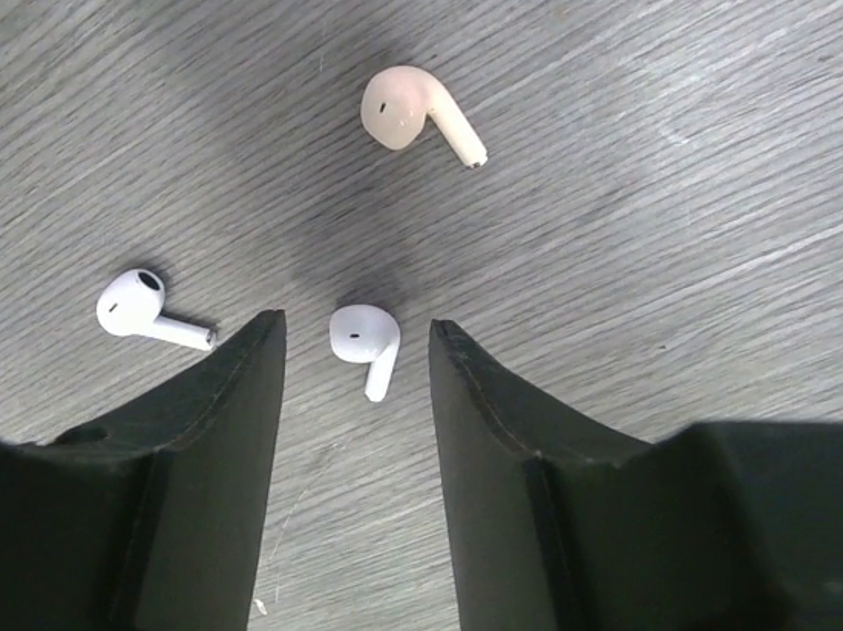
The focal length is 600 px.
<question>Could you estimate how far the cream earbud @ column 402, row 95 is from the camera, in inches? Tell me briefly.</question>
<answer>Roughly 4.9 inches from the viewpoint.</answer>
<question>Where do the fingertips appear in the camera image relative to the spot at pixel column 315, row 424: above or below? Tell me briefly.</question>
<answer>The fingertips appear above the spot at pixel column 315, row 424 in the camera image.</answer>
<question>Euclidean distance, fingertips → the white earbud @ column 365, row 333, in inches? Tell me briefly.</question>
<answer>approx 0.2 inches</answer>
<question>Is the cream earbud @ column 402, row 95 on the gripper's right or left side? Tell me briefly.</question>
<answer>Right.</answer>
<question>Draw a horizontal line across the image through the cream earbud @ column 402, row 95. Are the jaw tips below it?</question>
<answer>Yes.</answer>
